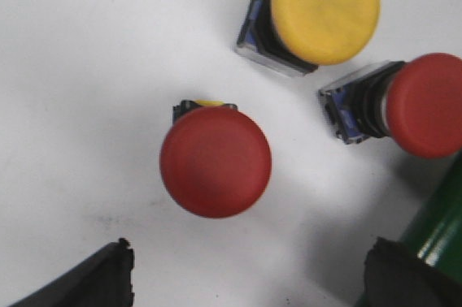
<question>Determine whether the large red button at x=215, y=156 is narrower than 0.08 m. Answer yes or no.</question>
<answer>yes</answer>
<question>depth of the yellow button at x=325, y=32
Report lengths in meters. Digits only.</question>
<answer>0.137</answer>
